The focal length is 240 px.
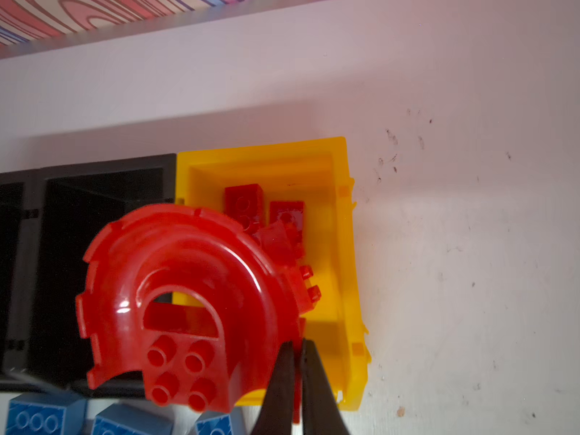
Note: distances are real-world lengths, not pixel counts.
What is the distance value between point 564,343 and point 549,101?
0.19 meters

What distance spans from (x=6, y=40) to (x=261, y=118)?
407 millimetres

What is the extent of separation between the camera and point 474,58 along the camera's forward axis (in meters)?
0.23

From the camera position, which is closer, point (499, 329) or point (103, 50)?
point (499, 329)

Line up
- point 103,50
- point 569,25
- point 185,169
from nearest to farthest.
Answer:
point 185,169
point 569,25
point 103,50

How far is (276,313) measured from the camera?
0.294ft

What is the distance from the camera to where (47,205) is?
0.638ft

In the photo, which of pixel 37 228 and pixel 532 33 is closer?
pixel 37 228

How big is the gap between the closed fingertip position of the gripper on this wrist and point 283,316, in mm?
17

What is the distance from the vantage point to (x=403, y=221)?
0.22m

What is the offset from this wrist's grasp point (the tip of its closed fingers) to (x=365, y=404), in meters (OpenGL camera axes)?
(0.064, -0.098, -0.112)

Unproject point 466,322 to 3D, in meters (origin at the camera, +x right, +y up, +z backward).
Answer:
(0.148, -0.082, -0.203)

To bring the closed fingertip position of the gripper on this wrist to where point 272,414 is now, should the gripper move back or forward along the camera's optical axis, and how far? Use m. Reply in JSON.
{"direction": "back", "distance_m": 0.033}

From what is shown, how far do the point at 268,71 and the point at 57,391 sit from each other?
335mm

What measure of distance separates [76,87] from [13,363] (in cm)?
29.0

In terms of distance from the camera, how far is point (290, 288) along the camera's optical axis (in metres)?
0.09

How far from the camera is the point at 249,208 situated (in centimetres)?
21.0

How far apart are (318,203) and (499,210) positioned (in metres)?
0.16

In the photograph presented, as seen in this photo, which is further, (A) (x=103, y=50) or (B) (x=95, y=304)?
(A) (x=103, y=50)

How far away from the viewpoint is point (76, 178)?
19.1 centimetres

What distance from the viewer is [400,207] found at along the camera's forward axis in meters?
0.22

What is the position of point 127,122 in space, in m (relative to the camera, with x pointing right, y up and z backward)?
(-0.189, 0.104, -0.286)

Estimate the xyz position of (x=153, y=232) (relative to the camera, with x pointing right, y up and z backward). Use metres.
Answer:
(-0.051, -0.005, -0.093)

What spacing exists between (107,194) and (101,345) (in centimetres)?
17.9

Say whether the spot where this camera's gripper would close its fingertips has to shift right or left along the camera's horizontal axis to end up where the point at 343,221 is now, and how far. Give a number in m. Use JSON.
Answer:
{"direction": "right", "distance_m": 0.033}

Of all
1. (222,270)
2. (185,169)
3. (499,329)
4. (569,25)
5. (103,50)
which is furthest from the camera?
(103,50)

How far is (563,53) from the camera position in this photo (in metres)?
0.22
